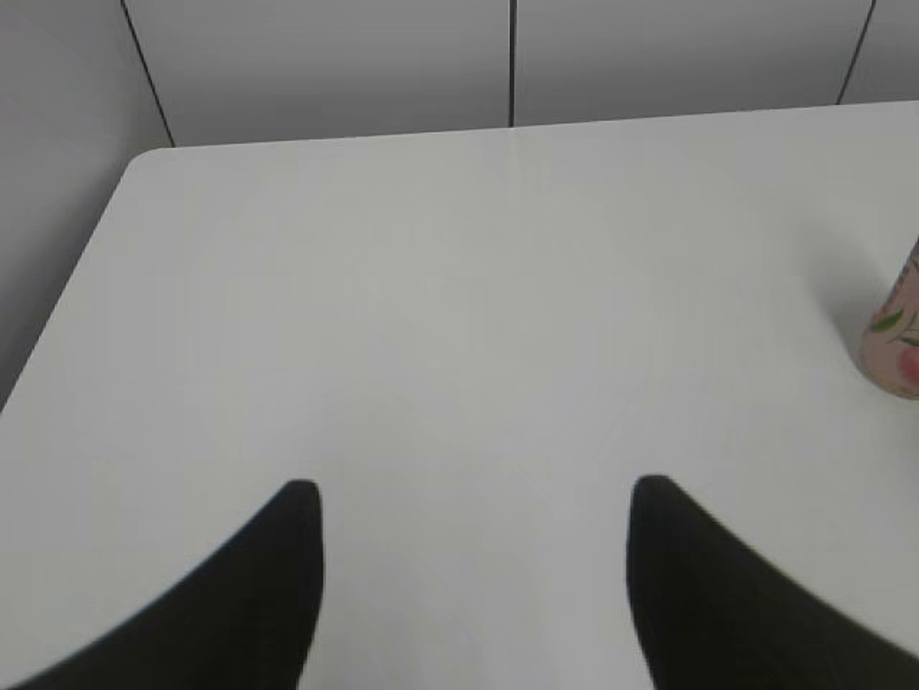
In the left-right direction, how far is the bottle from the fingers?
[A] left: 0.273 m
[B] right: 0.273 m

B

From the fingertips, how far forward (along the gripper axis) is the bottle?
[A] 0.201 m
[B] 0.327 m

B

